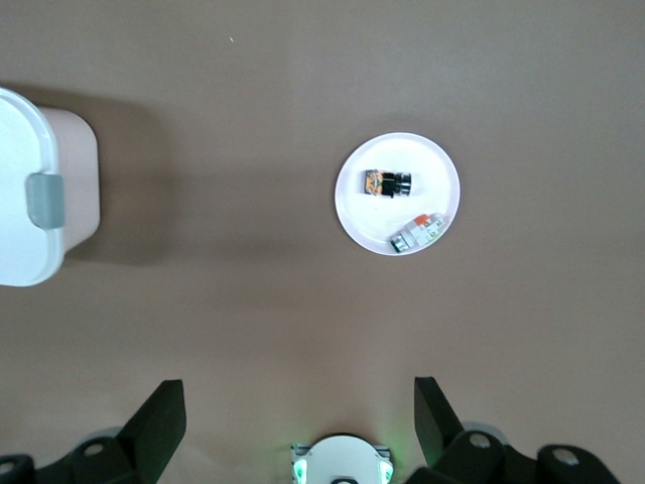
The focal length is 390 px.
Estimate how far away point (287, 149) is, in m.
0.581
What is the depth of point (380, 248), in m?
0.610
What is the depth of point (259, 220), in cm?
61.3
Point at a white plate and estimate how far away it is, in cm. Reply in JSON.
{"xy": [373, 219], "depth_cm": 60.6}
